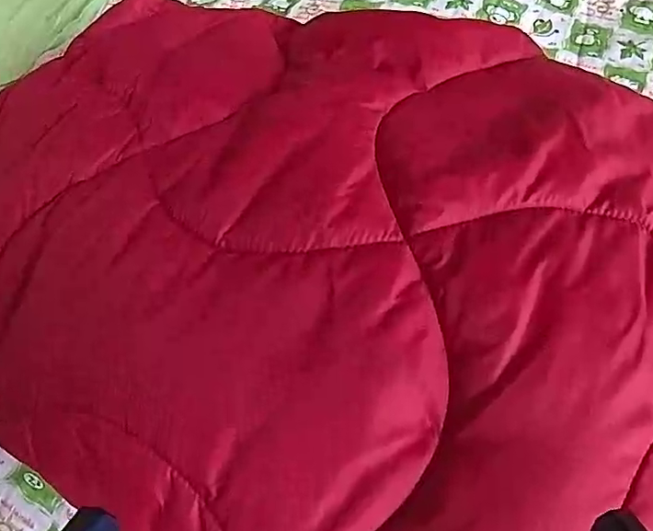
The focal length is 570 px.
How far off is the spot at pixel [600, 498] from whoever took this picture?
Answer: 14.2cm
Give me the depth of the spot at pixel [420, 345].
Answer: 17.2cm
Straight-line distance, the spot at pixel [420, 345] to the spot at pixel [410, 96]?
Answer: 13.5cm
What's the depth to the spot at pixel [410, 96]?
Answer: 25.6cm
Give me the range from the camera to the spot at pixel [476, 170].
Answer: 20.9cm
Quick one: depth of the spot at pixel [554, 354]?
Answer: 16.3cm
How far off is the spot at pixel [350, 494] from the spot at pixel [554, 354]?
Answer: 7.5cm
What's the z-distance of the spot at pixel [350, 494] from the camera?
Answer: 15.5cm
